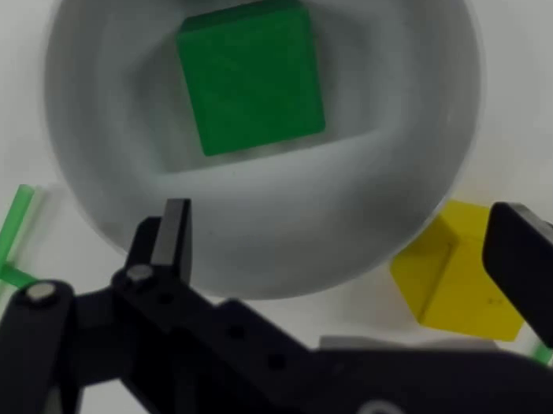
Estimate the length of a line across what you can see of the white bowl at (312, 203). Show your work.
True size ≈ 15.8 cm
Opposite edges: (45, 90), (480, 90)
Size in the image = 480 − 45 = 435 px
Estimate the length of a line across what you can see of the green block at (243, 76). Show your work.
True size ≈ 5.0 cm
Opposite edges: (188, 89), (315, 61)
Size in the image = √((315 − 188)² + (89 − 61)²) = 130 px
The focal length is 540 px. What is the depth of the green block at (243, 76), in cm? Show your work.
Depth = focal length × true size / size in the image = 540 × 5.0 / 130 = 20.8 cm
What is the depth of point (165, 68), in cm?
25.8
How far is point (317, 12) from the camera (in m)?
0.25
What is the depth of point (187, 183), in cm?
27.2
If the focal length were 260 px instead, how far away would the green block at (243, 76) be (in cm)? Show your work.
Depth = focal length × true size / size in the image = 260 × 5.0 / 130 = 10.0 cm
